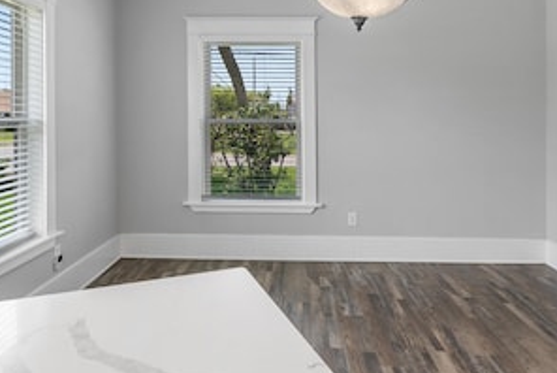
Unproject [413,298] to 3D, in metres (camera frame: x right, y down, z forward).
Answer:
(0.98, 0.81, 4.55)

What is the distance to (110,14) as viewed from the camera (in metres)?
5.45

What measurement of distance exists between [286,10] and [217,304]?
4.65m

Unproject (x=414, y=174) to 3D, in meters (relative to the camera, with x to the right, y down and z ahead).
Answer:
(1.23, -0.11, 5.66)

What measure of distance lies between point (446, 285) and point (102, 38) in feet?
11.3

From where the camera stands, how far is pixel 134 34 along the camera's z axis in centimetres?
567

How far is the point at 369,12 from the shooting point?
11.2 feet

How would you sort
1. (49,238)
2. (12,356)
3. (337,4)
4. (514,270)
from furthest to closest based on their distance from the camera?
(514,270) > (49,238) > (337,4) > (12,356)

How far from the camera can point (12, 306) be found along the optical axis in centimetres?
130

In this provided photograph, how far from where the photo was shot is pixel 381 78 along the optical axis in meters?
5.60

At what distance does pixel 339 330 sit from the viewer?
12.6ft

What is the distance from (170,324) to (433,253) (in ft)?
15.8

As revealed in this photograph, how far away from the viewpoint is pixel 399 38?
18.2 ft

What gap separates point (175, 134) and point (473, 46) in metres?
2.77

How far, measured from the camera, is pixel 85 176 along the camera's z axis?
4.93m

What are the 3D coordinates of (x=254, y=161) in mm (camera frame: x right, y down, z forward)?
(-213, -235, 5811)

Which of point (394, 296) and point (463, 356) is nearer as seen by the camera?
point (463, 356)

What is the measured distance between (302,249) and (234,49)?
192 cm

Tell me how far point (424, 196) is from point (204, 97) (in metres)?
2.18

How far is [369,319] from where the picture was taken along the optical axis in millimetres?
4068

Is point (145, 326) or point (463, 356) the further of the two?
point (463, 356)

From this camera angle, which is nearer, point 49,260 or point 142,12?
point 49,260

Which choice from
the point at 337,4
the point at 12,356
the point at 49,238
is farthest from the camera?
the point at 49,238
